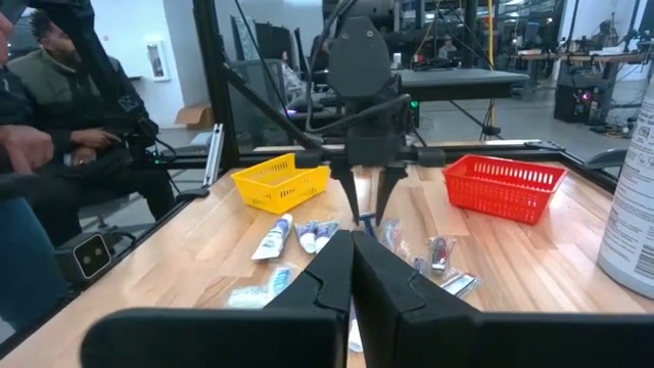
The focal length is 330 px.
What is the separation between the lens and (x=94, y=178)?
0.786 metres

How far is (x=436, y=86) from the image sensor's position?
39.89 inches

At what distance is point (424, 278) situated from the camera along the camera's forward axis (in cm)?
7.2

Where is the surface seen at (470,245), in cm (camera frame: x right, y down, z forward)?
(18.6, 7.6, 42.2)

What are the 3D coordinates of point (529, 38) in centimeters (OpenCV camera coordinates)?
(244.1, -177.0, 390.6)

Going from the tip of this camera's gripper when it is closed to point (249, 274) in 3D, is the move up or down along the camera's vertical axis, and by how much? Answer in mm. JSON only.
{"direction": "down", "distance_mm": 87}

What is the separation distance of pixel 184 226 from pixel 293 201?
17.9cm

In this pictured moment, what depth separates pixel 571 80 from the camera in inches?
158.51

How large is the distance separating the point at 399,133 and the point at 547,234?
25.9 cm

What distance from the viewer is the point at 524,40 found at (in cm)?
390.9

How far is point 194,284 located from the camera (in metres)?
0.385

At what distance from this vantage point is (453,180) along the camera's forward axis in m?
0.510

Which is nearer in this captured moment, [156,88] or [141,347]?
[141,347]

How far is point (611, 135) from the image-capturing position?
360.9cm

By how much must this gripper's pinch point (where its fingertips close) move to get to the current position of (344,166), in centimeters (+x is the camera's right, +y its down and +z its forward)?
(1.3, -4.3, 29.3)

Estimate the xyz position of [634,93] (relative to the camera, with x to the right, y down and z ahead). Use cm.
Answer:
(389.0, -117.4, 412.8)

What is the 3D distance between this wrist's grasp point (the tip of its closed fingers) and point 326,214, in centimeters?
42.5

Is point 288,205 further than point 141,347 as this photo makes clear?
Yes

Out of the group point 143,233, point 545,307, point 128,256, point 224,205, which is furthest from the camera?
point 224,205

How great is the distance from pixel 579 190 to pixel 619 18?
15.266 ft

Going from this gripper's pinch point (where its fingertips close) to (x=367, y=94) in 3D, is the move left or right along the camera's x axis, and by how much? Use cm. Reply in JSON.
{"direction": "right", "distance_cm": 3.0}

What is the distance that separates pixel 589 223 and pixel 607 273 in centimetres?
12.6

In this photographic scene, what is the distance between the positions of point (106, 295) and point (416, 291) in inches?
16.64

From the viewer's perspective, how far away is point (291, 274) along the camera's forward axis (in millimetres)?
378

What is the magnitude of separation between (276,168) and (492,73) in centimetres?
87.1

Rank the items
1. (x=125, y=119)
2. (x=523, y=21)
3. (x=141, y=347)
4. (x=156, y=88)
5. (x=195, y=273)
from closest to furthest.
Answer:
(x=141, y=347), (x=195, y=273), (x=125, y=119), (x=523, y=21), (x=156, y=88)
